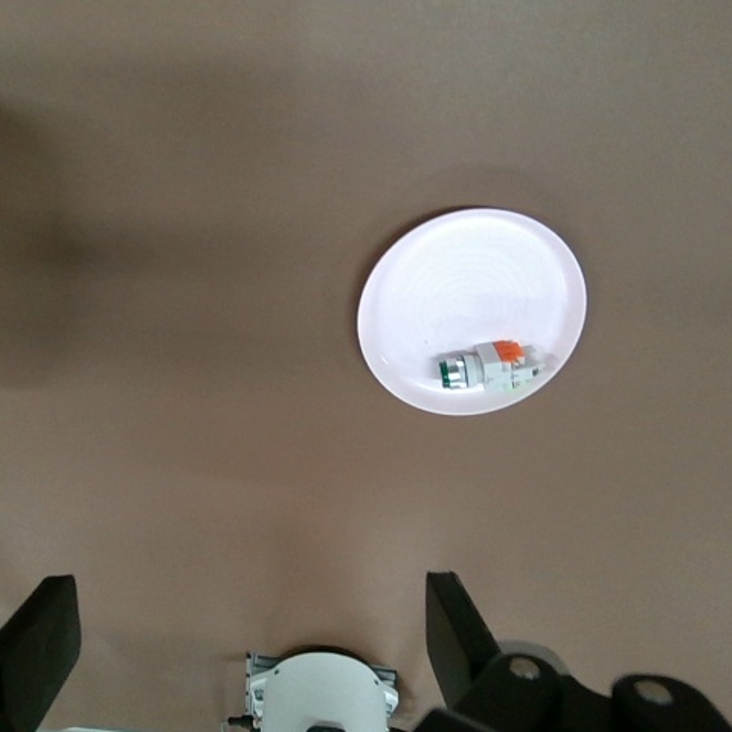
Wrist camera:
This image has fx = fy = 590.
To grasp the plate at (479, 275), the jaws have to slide right.
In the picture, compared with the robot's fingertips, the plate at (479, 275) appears higher.
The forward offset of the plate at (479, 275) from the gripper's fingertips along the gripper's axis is 13 inches.
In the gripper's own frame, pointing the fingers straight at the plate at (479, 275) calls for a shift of 7 inches to the right and 4 inches up.
